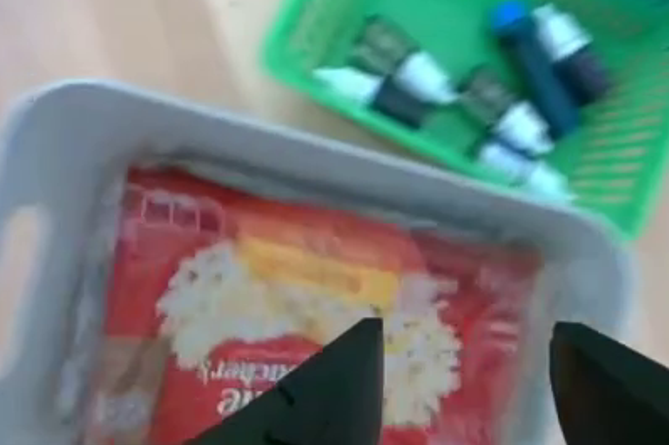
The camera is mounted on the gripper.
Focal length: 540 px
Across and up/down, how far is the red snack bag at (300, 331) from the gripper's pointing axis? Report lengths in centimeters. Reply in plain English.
Go 5 centimeters left and 5 centimeters down.

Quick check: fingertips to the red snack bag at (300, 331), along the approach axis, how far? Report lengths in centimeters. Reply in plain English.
Around 9 centimeters forward.

